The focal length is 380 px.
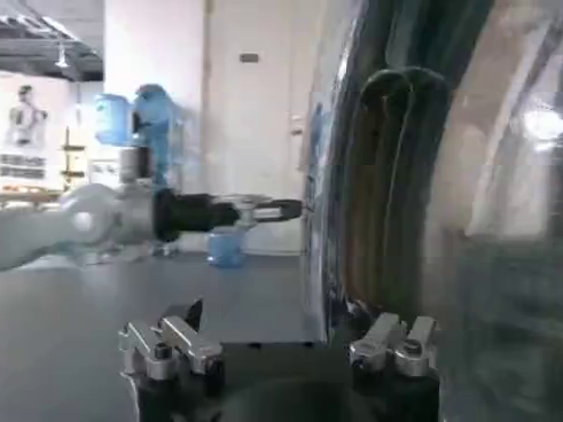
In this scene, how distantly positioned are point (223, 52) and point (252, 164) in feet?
2.00

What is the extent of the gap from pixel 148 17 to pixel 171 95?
439 mm

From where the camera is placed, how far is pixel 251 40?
197.9 centimetres

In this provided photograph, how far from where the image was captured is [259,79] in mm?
1991

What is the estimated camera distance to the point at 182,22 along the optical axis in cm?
201.5

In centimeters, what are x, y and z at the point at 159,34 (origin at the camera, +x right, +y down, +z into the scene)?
(-66.2, -95.4, 203.5)

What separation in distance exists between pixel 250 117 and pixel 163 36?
0.66m

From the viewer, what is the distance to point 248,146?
2.04 m

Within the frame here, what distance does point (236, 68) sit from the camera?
1999 mm

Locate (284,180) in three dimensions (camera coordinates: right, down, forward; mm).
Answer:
(15, -160, 2036)

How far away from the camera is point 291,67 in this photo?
196.5 cm

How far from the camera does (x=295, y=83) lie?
1970mm

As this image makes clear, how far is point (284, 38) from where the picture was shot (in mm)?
1959

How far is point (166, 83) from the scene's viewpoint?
205.2 cm

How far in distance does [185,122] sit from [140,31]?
1.820 ft

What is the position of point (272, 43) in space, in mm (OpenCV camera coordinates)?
(-50, -863, 1968)
